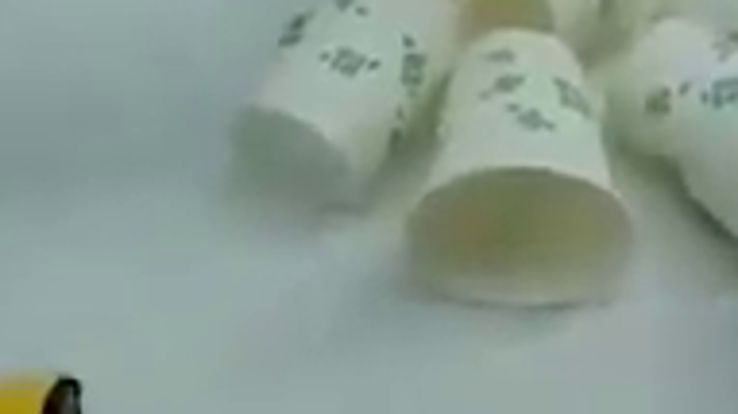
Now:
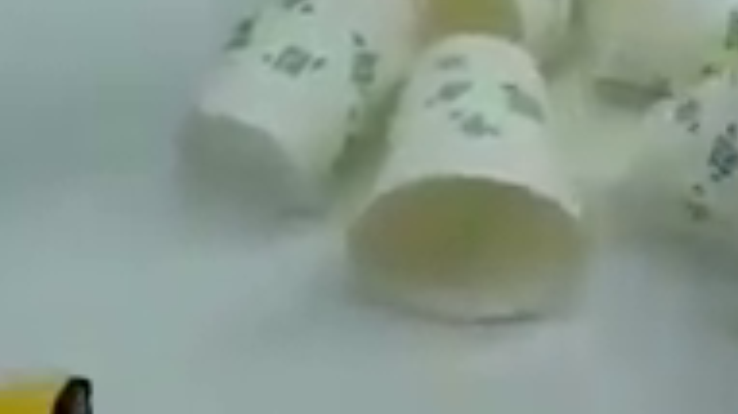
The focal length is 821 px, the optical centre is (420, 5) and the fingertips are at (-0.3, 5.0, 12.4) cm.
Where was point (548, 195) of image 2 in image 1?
[601, 185]
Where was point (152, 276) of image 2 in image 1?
[200, 274]
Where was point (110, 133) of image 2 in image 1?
[148, 136]
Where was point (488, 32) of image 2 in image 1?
[526, 26]
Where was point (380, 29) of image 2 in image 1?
[427, 28]
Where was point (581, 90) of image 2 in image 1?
[616, 79]
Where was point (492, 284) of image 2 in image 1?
[540, 273]
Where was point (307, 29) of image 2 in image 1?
[360, 30]
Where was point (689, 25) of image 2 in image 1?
[718, 10]
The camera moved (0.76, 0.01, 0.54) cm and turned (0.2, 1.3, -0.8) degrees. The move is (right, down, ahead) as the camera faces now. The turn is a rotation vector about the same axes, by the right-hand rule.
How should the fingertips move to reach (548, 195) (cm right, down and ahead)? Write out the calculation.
Same point in image 1: (601, 185)
Lens distortion: too large to triangulate
Estimated depth ≈ 23.8 cm
Right of the camera = (x - centre x) × depth / focal length = (548 - 420) × 23.8 / 821 = 3.7 cm
Down from the camera = (y - centre y) × depth / focal length = (195 - 5) × 23.8 / 821 = 5.5 cm
From the fingertips = (right, down, depth) - fingertips = (3.7, 5.5, 23.8) - (-0.3, 5.0, 12.4) = (4.0, 0.5, 11.4) cm
Would the fingertips close on that exact spot? no
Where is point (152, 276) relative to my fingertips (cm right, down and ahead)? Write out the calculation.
Same point in image 1: (200, 274)
Lens distortion: too large to triangulate
Estimated depth ≈ 26.6 cm
Right of the camera ≈ -9.4 cm
Down from the camera ≈ 9.5 cm
From the fingertips = (right, down, depth) - fingertips = (-9.4, 9.5, 26.6) - (-0.3, 5.0, 12.4) = (-9.1, 4.5, 14.2) cm
Would the fingertips close on that exact spot? no
